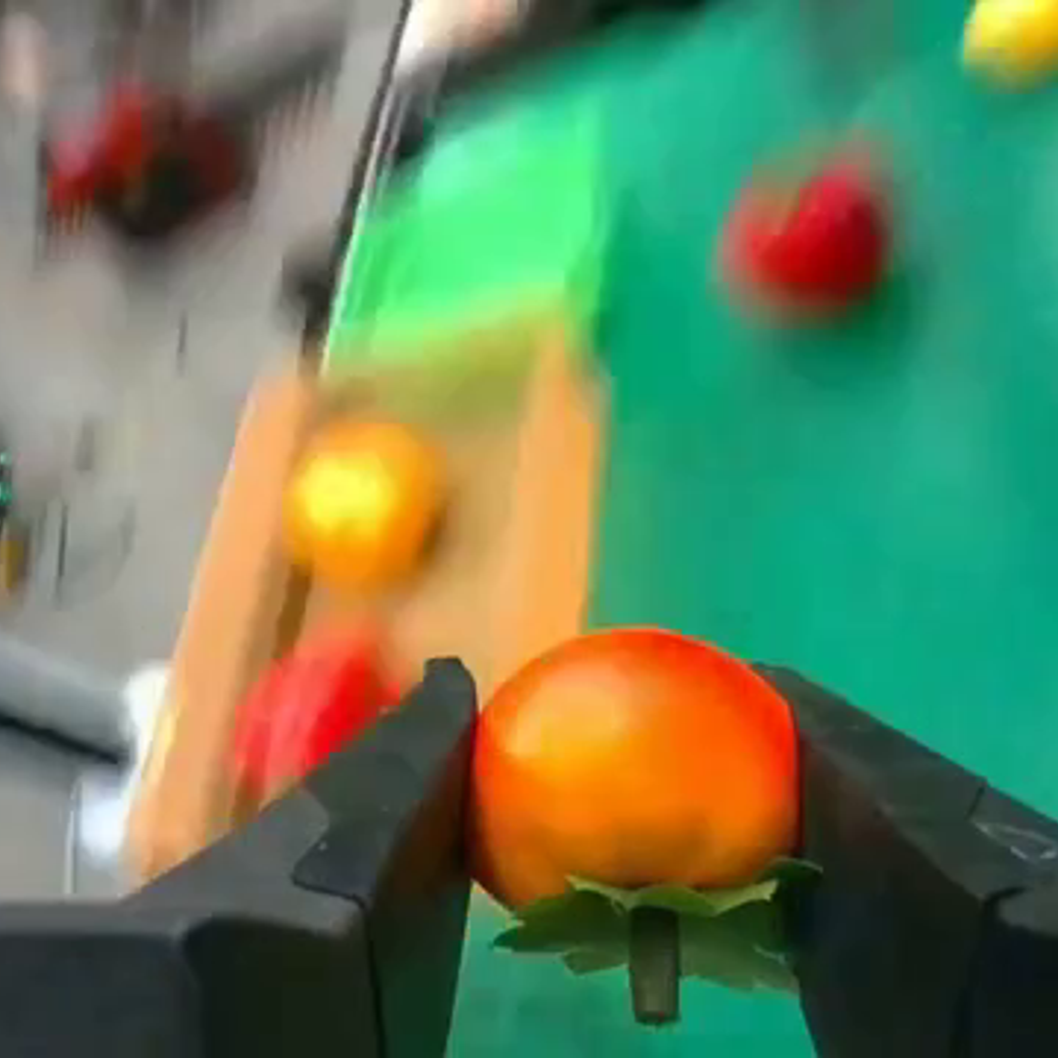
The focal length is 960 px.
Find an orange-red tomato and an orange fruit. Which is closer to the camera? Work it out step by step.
Orange-red tomato: pixel (639, 739), depth ≈ 8.1 cm
Orange fruit: pixel (371, 474), depth ≈ 44.0 cm
Depths: 8.1 < 44.0
Closer to the camera: orange-red tomato
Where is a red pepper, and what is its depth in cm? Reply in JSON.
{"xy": [318, 700], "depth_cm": 38.4}
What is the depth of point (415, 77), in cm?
68.2
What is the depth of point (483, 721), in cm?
9.1
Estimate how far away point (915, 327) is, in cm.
38.9
